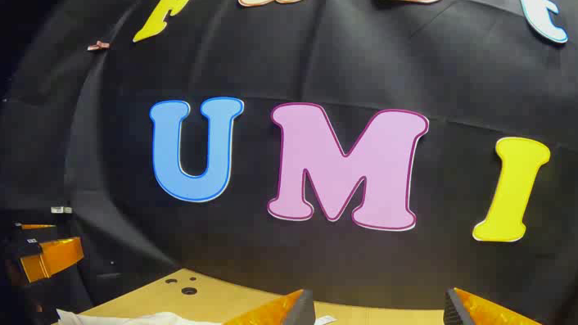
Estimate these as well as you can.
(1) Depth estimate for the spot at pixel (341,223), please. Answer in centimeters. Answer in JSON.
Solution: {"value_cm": 61.4}
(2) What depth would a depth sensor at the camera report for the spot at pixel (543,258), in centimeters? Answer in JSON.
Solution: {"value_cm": 42.5}
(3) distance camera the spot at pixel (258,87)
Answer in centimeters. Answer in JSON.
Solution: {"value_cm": 66.0}
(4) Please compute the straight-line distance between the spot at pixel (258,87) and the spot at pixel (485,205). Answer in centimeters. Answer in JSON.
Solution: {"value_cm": 66.2}
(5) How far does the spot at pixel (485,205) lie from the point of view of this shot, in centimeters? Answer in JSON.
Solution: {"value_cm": 48.7}
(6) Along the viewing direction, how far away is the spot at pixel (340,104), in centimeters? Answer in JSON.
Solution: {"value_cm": 58.7}
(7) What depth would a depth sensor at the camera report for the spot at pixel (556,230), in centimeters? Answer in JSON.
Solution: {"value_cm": 40.7}
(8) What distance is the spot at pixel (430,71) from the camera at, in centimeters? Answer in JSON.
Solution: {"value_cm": 51.1}
